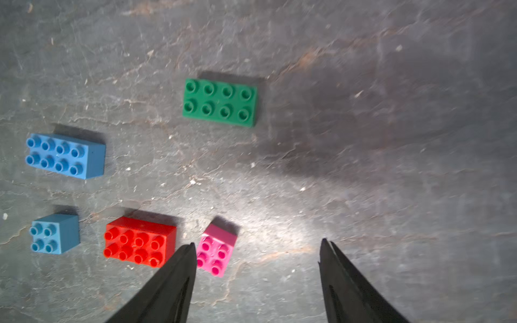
| fingertip plane to the tilted pink brick seen at (216, 252) (centimeters) | 5.0 |
| jaw alignment to the green brick seen at (220, 101) (centimeters; use signs: + is left and down) | (+3.6, -5.7) |
| the short blue brick seen at (54, 233) along-axis offset from the jaw tips (centimeters) | 7.0 |
| lateral move to align with the short blue brick seen at (54, 233) (centimeters; use signs: + is left) | +21.2 |
| the red brick seen at (139, 242) left or right of hand | left |
